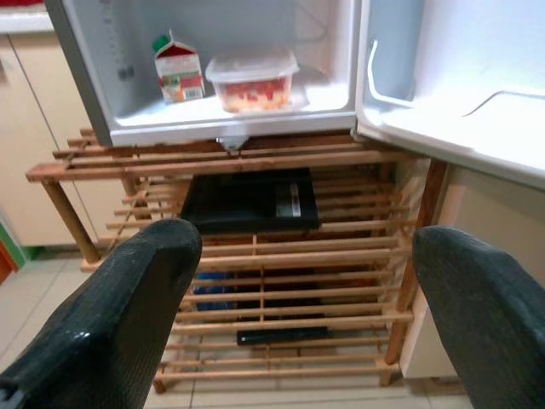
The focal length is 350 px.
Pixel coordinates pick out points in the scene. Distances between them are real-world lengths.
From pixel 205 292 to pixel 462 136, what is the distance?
0.694 m

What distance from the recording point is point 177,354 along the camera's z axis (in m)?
0.919

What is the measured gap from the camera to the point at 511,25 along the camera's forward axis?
29.8cm

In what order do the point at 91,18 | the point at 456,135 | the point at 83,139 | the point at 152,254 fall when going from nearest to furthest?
the point at 152,254, the point at 456,135, the point at 91,18, the point at 83,139

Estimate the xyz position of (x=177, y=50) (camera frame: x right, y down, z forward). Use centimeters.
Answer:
(-15.4, -23.8, 54.0)

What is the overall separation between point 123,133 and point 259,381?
2.226 ft

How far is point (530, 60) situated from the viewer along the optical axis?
29.5cm

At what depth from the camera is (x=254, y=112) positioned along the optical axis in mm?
518

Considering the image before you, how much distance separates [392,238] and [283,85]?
12.75 inches

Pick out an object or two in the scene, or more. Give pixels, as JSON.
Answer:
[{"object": "black flat box", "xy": [251, 199]}]

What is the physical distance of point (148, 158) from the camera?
511 mm

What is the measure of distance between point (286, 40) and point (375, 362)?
755mm

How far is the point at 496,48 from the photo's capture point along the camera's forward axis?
1.025 ft

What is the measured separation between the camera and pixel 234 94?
0.505 meters

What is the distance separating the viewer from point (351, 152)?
48.8 centimetres

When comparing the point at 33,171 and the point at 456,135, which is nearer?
the point at 456,135

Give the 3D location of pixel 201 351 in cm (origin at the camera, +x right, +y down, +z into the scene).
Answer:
(-20.1, 39.6, 93.1)
